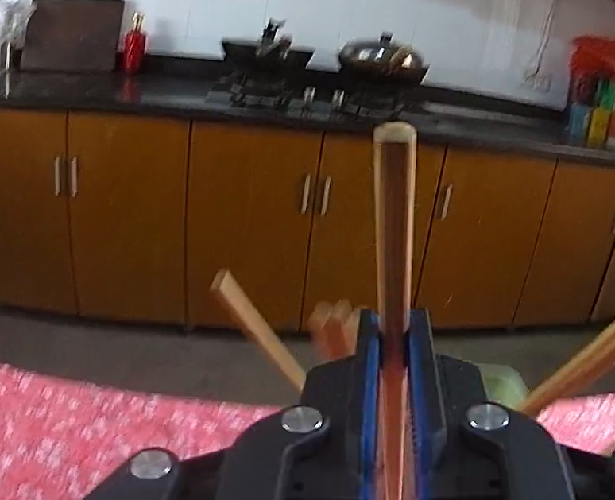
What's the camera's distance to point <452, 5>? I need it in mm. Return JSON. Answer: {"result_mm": 1742}
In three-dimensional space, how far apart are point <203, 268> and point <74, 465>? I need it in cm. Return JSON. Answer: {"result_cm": 113.7}
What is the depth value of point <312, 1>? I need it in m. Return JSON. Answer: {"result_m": 1.700}
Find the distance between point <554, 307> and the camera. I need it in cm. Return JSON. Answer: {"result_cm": 172.2}
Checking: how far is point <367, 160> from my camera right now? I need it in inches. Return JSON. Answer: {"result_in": 55.2}
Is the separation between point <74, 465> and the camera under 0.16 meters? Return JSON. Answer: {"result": false}
